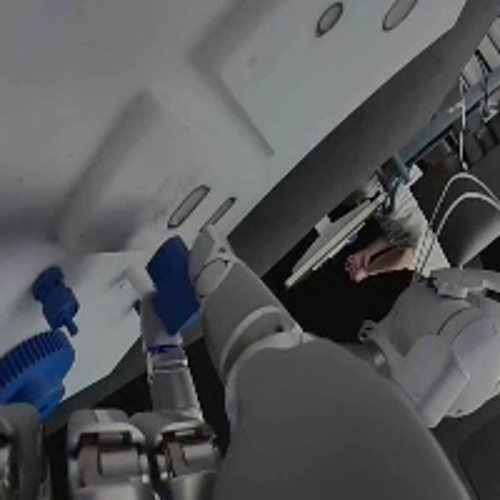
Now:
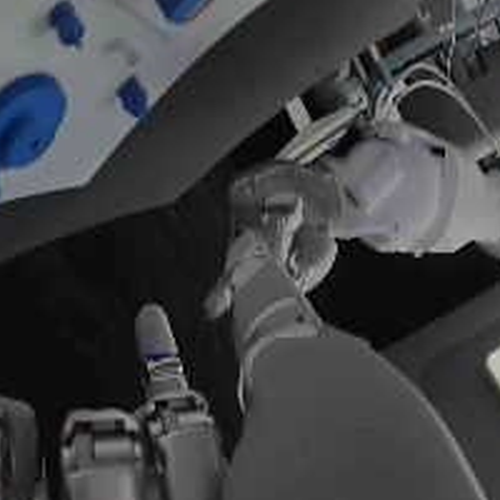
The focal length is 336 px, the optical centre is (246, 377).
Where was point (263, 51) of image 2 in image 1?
[287, 206]
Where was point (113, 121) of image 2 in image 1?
[131, 324]
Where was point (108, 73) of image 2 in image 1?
[119, 298]
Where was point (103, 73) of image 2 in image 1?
[113, 299]
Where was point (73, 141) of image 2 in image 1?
[90, 355]
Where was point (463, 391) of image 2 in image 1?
out of view
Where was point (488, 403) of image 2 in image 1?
out of view
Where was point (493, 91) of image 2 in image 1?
out of view
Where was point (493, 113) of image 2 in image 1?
out of view
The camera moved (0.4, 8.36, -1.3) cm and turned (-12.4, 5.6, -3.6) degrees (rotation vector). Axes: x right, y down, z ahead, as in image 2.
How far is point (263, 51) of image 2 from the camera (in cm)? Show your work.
Same point in image 1: (287, 206)
Lens distortion: too large to triangulate
Depth ≈ 31.1 cm
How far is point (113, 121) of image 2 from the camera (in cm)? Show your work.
Same point in image 1: (131, 324)
Lens distortion: too large to triangulate
Depth ≈ 24.5 cm
